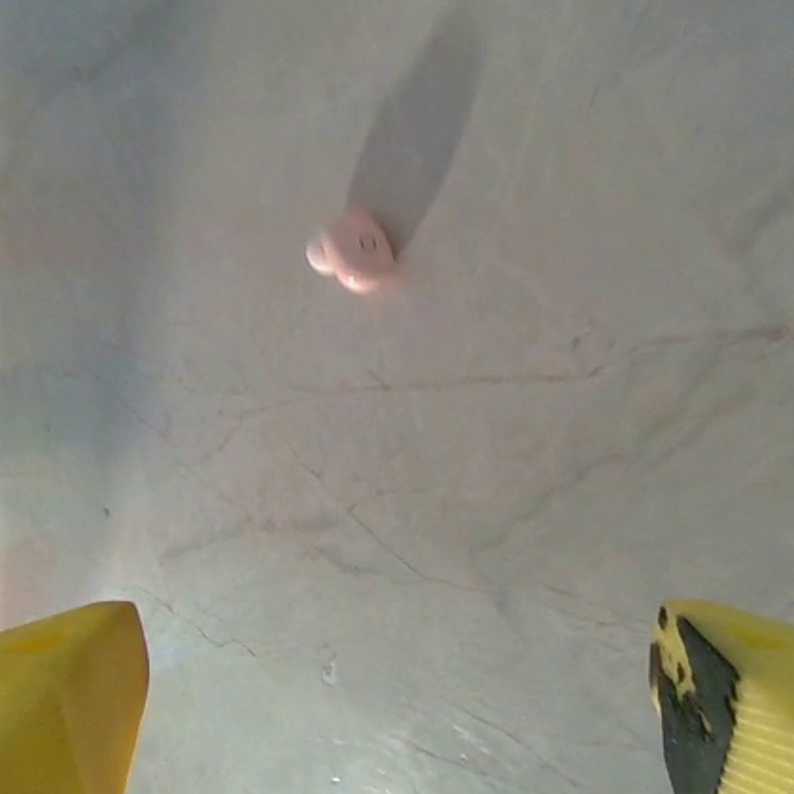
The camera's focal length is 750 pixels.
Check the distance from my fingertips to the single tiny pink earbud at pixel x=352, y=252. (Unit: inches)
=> It's 4.3 in.
